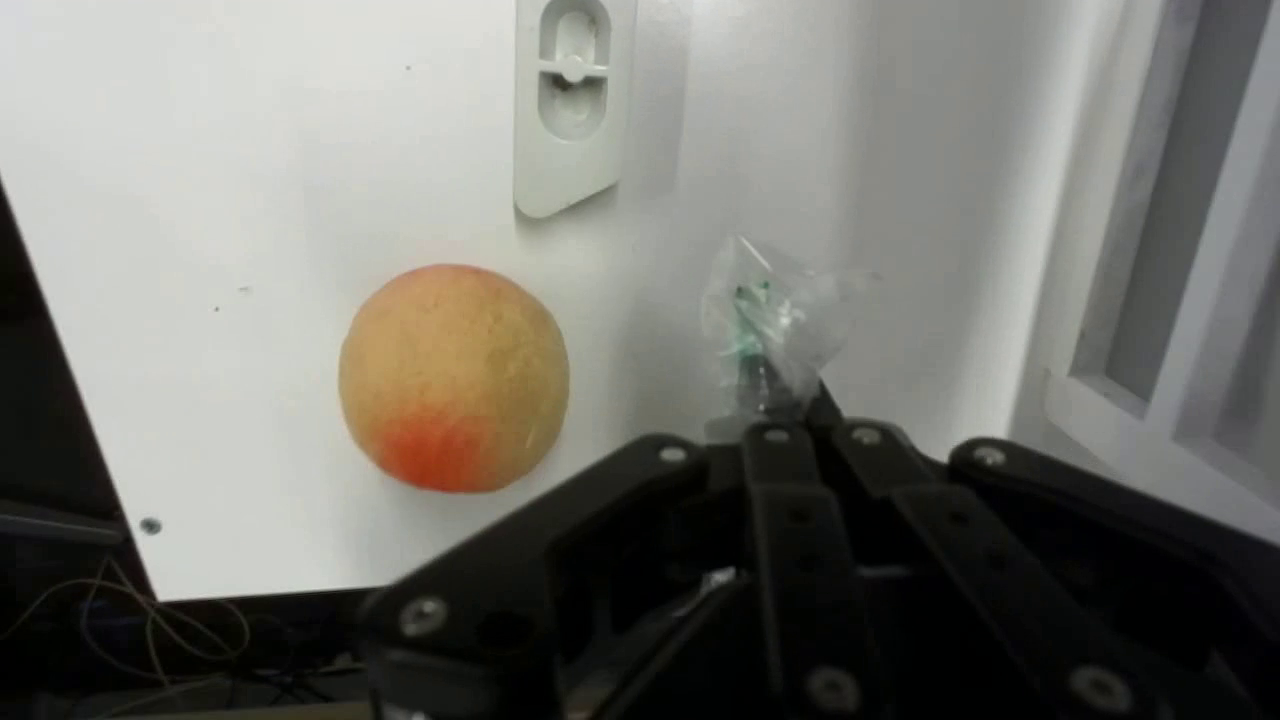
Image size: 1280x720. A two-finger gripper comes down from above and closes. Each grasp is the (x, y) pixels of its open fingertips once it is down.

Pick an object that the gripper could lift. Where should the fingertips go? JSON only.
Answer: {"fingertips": [[316, 402], [593, 380]]}

